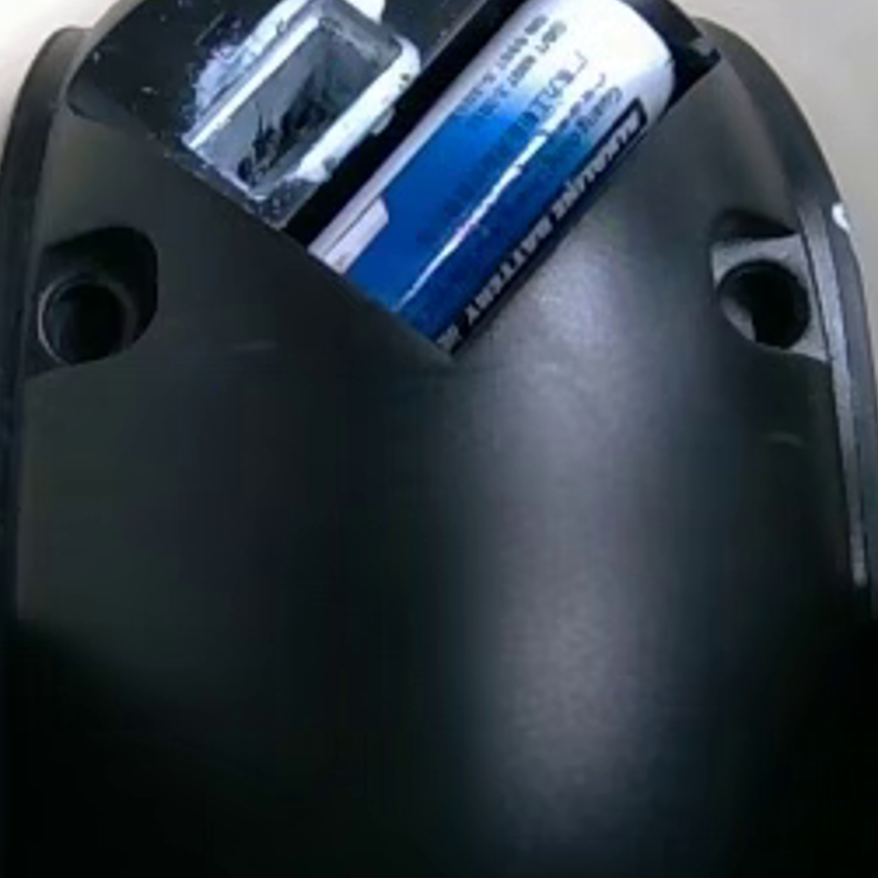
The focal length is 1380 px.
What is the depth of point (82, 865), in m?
0.079
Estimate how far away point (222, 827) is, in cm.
7.8
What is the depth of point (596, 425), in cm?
8.1
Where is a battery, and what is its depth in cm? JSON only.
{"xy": [498, 169], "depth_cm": 8.6}
